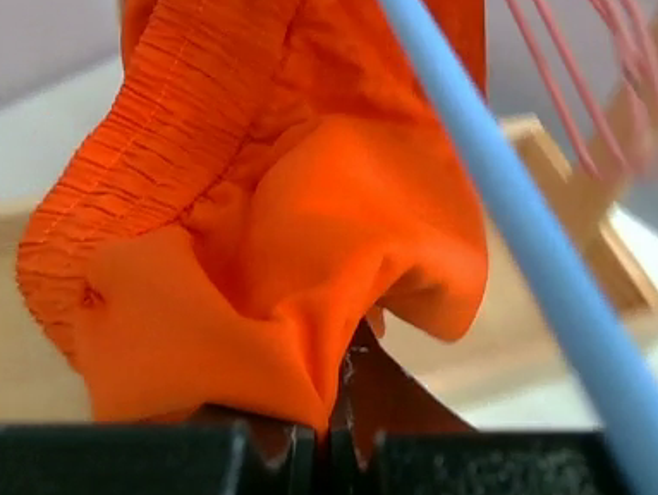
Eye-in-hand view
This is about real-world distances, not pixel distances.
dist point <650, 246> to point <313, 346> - 59.2 cm.
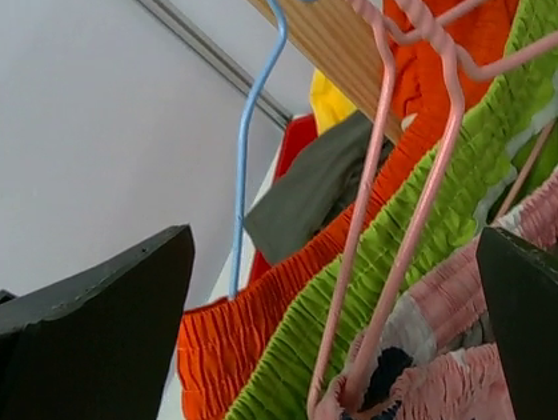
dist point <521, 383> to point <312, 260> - 12.0 cm.
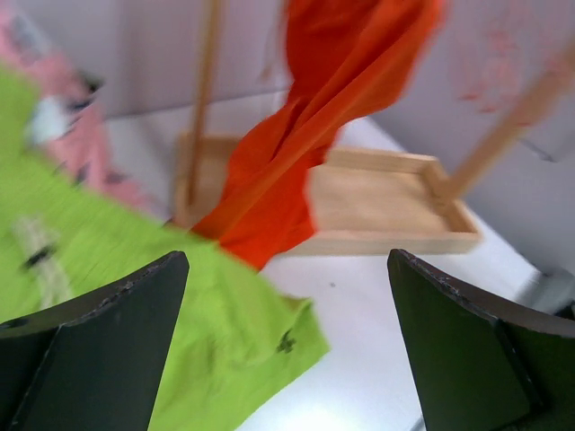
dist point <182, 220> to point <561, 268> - 79.7 cm.
